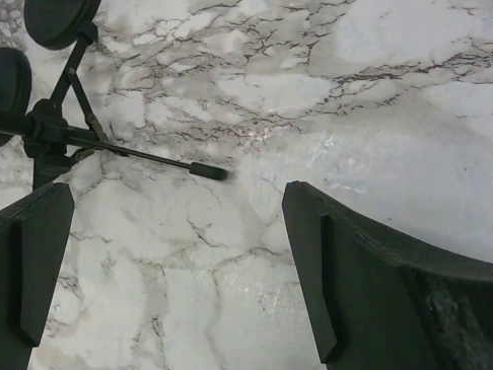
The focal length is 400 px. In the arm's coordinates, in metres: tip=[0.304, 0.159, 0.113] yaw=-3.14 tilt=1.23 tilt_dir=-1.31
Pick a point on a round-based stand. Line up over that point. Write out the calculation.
Round-based stand: at (54, 15)
Going straight down, the gripper lands at: (284, 211)
Gap right in the picture ≈ -0.204 m
Gap up in the picture ≈ 0.191 m
Picture right, in the arm's axes = (cos(yaw), sin(yaw)) = (cos(-3.14), sin(-3.14)) = (-1.000, -0.002)
Picture up, in the arm's axes = (-sin(yaw), cos(yaw)) = (0.002, -1.000)
Move = gap right × picture right + gap up × picture up = -0.204 × (-1.000, -0.002) + 0.191 × (0.002, -1.000) = (0.204, -0.191) m
Goal = tip + move = (0.304, 0.159) + (0.204, -0.191) = (0.508, -0.032) m
Length of the move = √(0.204² + (-0.191)²) = 0.279 m
Lined up already (within 0.02 m)? 0.279 ≥ 0.02, so no
